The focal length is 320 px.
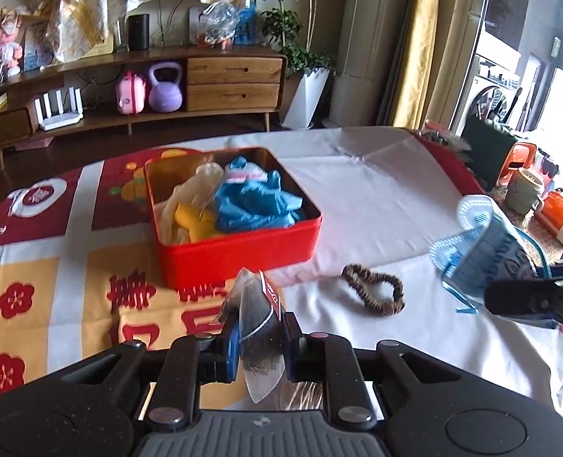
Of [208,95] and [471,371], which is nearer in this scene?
[471,371]

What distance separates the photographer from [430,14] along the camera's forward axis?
1321 millimetres

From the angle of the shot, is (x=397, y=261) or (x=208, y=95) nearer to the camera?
(x=397, y=261)

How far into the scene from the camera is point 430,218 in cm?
50.2

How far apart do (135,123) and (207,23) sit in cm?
72.9

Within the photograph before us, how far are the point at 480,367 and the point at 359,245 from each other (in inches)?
8.85

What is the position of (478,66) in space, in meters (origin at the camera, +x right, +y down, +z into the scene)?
(1.203, -0.981, 1.501)

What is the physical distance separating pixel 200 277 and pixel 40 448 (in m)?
0.295

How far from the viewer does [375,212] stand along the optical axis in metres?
0.492

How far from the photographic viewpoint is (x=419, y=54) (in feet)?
4.784

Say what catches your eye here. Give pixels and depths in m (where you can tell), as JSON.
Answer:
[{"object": "clear pyramid tea bag", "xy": [259, 326]}, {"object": "red tin", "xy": [195, 257], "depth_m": 0.306}, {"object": "patterned tablecloth", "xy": [371, 188], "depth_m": 0.545}, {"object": "brown scrunchie", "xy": [373, 290], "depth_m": 0.360}]

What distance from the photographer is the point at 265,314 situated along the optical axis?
0.140 m

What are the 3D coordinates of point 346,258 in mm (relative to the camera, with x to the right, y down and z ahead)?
(83, 37, 403)

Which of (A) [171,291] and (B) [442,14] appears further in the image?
(B) [442,14]

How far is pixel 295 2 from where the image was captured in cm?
149.6

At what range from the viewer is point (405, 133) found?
63.7cm

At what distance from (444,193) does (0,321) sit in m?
0.700

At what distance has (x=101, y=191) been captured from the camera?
17.24 inches
